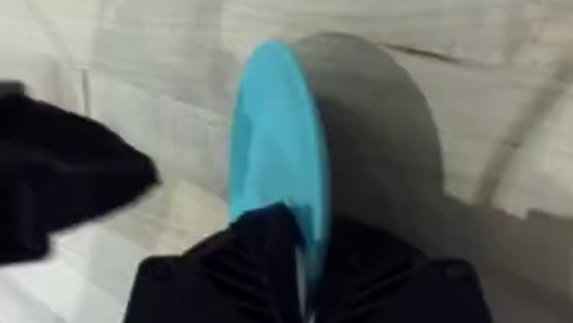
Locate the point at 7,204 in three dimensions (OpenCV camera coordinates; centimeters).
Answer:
(-9.0, 1.4, 19.2)

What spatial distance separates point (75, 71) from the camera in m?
0.355

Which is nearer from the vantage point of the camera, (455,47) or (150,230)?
(455,47)

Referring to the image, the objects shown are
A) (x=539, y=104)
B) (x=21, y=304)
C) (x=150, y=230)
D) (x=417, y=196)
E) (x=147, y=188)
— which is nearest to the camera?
(x=539, y=104)

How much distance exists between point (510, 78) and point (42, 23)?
11.52 inches

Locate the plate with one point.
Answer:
(275,141)

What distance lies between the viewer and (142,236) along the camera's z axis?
0.338m

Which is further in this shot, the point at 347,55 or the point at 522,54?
the point at 347,55

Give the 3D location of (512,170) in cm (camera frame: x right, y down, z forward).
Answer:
(7.4, 0.3, 19.1)

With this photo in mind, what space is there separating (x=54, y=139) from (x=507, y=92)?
17.0cm

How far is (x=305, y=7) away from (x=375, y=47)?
36 millimetres

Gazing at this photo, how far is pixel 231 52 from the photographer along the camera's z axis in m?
0.267

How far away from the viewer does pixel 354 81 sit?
0.744 ft

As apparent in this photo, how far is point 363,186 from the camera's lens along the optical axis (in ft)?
0.760

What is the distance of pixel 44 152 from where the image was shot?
0.683ft

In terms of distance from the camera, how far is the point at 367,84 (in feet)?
0.731

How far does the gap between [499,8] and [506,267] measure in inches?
3.36

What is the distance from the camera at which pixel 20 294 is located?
0.461 metres
